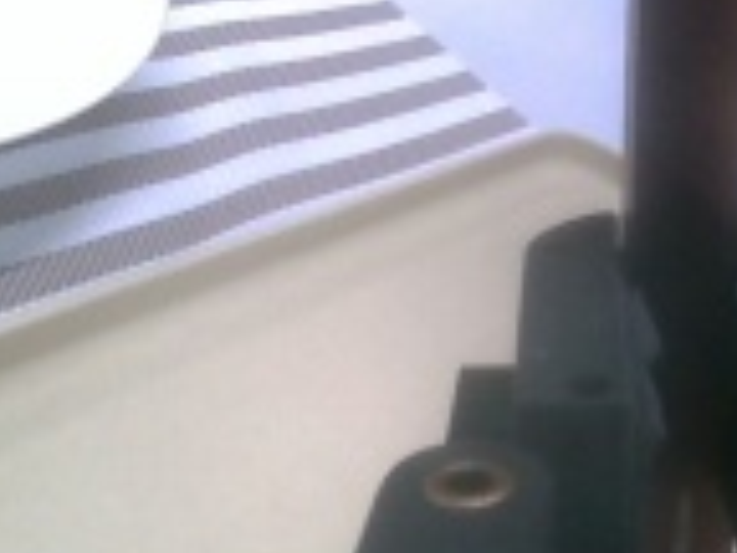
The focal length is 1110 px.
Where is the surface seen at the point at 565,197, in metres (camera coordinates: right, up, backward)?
(0.070, 0.028, -0.387)

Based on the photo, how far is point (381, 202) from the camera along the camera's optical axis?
32.5 centimetres

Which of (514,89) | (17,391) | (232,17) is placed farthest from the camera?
(514,89)

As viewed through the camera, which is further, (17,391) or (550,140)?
(550,140)

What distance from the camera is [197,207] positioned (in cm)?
30.9

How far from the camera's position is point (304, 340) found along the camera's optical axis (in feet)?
0.935

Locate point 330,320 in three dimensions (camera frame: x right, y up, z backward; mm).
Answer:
(-9, -11, -293)

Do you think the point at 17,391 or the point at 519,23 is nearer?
the point at 17,391

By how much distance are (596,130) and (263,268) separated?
0.644 feet

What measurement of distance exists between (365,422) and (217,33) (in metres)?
0.160

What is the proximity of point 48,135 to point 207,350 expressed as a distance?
7.9cm

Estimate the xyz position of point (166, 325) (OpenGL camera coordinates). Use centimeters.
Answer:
(-4.5, -1.1, -27.0)

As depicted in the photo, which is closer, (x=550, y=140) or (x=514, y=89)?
(x=550, y=140)

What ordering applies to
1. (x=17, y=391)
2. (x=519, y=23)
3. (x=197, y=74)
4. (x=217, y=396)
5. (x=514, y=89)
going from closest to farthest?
(x=17, y=391) → (x=217, y=396) → (x=197, y=74) → (x=514, y=89) → (x=519, y=23)

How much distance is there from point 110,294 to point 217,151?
0.273 ft

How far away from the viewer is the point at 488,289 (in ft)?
1.085

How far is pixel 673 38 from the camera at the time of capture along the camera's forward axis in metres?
0.084

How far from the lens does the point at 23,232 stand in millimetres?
278

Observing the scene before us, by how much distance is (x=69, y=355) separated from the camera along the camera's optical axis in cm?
25.3

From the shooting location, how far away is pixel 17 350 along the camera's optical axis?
0.797 ft

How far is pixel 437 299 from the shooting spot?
31.8 cm

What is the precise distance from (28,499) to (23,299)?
5.5 cm

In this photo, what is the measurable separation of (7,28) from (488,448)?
0.260 metres
